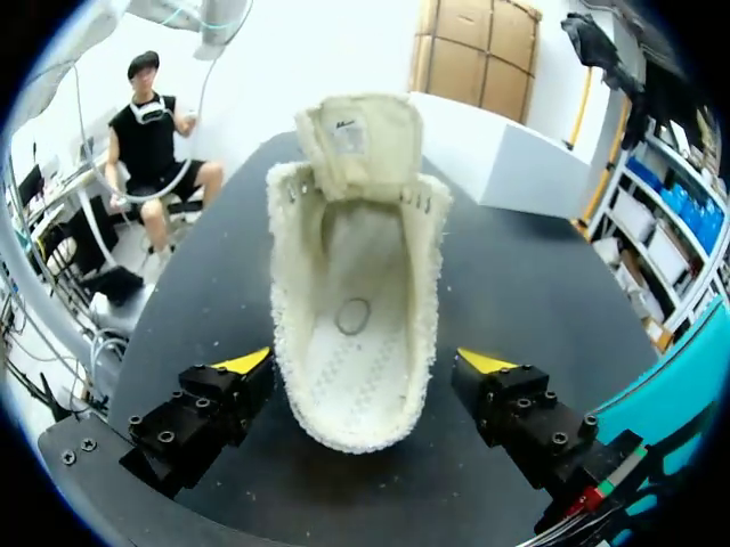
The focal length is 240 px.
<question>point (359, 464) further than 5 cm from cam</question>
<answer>Yes</answer>
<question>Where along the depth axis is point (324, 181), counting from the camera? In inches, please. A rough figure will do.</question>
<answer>6 in</answer>
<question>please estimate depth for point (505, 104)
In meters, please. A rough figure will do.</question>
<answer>1.05 m</answer>
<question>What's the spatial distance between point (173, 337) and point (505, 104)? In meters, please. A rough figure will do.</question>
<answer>1.75 m</answer>
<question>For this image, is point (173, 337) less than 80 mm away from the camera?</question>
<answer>No</answer>
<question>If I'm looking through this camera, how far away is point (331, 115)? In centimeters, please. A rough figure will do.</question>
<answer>14 cm</answer>
